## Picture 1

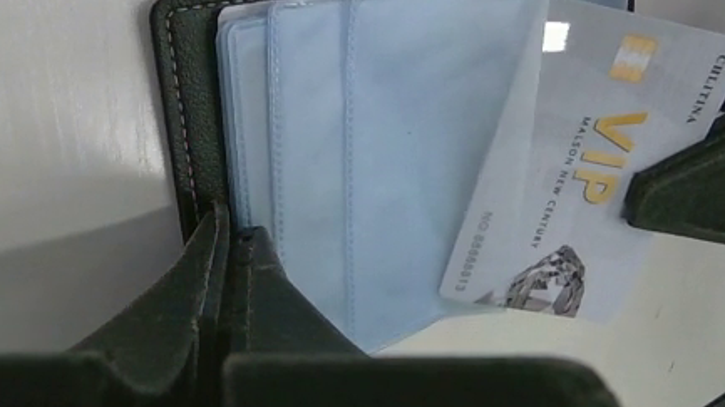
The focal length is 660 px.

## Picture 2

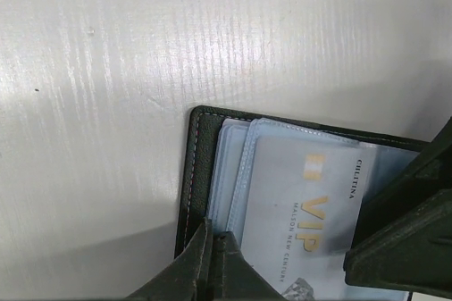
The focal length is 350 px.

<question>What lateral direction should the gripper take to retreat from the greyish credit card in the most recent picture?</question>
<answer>left</answer>
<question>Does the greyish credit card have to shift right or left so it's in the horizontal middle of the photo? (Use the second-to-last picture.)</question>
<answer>left</answer>
